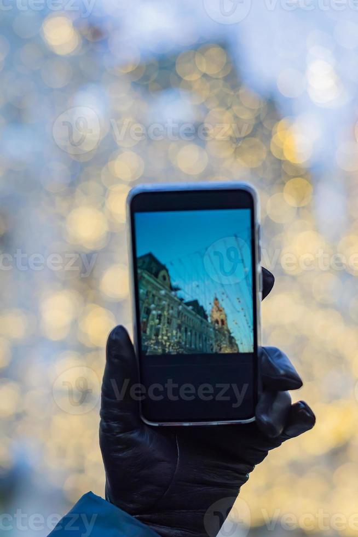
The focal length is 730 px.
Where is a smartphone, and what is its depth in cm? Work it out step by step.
Position in the image: (196, 301)
Edge pixels: (191, 184), (199, 424)
Span in pixels = √((199 − 191)² + (424 − 184)²) = 240 px
Physical span ≈ 15.0 cm
Depth = focal length × physical span ÷ span in pixels = 730 × 15.0 ÷ 240 = 45.6 cm
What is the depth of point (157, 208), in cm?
44.9
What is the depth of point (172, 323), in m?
0.457
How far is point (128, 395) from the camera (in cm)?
47.1
